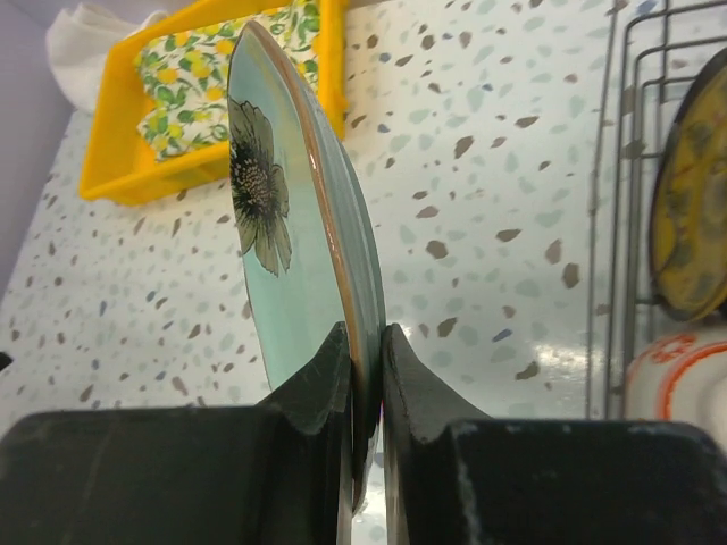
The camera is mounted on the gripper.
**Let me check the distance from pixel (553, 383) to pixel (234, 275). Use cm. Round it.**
34 cm

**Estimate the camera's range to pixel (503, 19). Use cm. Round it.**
43 cm

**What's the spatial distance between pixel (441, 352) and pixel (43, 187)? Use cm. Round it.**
77 cm

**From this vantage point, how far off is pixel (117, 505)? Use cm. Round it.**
3 cm

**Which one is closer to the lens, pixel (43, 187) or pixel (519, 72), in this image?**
Pixel (519, 72)

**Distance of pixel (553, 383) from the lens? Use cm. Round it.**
33 cm

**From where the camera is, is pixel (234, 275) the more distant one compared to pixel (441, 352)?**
Yes

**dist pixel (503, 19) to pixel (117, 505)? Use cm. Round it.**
51 cm

